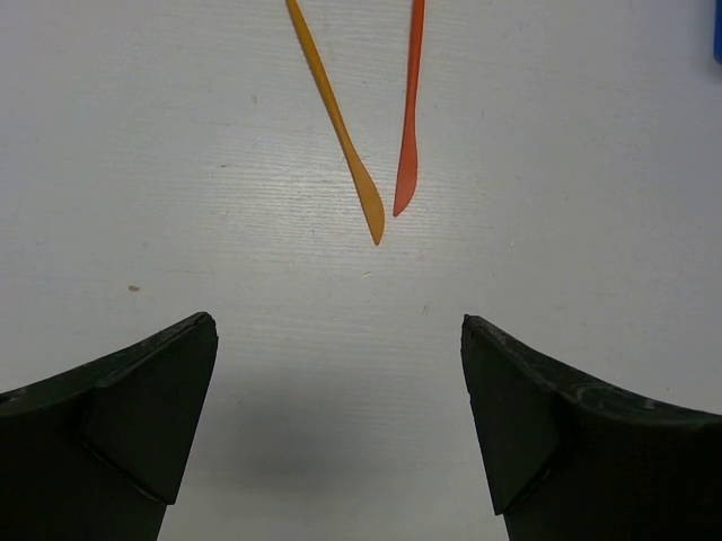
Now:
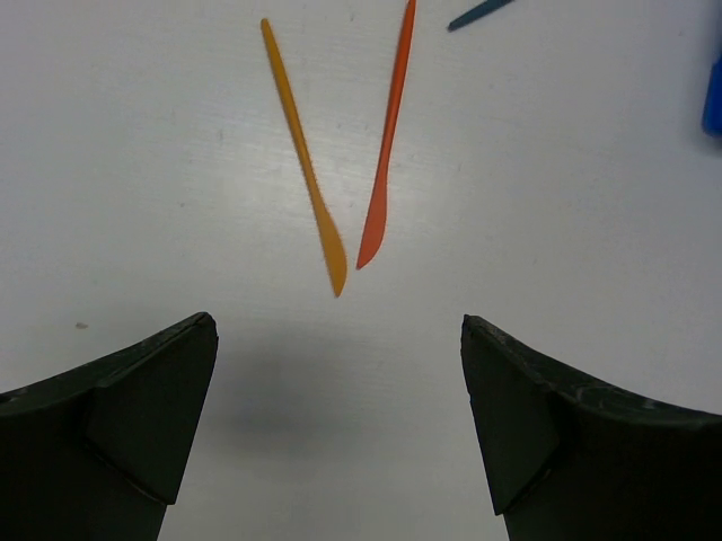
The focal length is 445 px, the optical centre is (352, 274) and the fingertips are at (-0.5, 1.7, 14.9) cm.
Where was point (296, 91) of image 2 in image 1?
[321, 55]
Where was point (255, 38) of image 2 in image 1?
[279, 8]
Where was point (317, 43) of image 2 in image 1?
[337, 9]
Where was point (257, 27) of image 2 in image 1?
out of view
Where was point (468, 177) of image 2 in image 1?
[492, 121]
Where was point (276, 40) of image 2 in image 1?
[300, 7]
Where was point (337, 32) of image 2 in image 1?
out of view
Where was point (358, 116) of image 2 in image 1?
[381, 75]
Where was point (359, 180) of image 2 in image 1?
[388, 132]
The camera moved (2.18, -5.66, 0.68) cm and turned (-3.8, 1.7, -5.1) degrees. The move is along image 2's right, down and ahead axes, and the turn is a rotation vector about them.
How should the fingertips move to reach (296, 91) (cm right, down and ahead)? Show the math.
Match in image 1: (321, 55)
Lens distortion: small
With the camera's turn undone = (321, 55) rotated by (3.8, -1.7, 5.1) degrees = (328, 14)
Disparity in y = 14 − 91 = -77 px
Pixels from centre = 14 − 274 = -260 px
Depth = (focal length × move down − pixels from centre × move ahead) / disparity = (445 × (-5.66) − (-260) × 0.68) / (-77) = (-2518.7 − (-176.8)) / (-77) = -2341.9 / (-77) = 30.4 cm
Right of the camera = (x − centre x) × depth / focal length = (296 − 352) × 30.4 / 445 = -3.8 cm
Down from the camera = (y − centre y) × depth / focal length = (91 − 274) × 30.4 / 445 = -12.5 cm
From the fingertips = (right, down, depth) − fingertips = (-3.8, -12.5, 30.4) − (-0.5, 1.7, 14.9) = (-3.3, -14.2, 15.5) cm
Between the fingers? no
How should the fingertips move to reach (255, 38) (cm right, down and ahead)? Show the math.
Match in image 1: (279, 8)
Lens distortion: small
With the camera's turn undone = (279, 8) rotated by (3.8, -1.7, 5.1) degrees = (288, -42)
Disparity in y = -42 − 38 = -80 px
Pixels from centre = -42 − 274 = -316 px
Depth = (focal length × move down − pixels from centre × move ahead) / disparity = (445 × (-5.66) − (-316) × 0.68) / (-80) = (-2518.7 − (-214.88)) / (-80) = -2303.82 / (-80) = 28.8 cm
Right of the camera ≈ -6.4 cm
Down from the camera ≈ -15.5 cm
From the fingertips = (right, down, depth) − fingertips = (-6.4, -15.5, 28.8) − (-0.5, 1.7, 14.9) = (-5.9, -17.2, 13.9) cm
Between the fingers? no
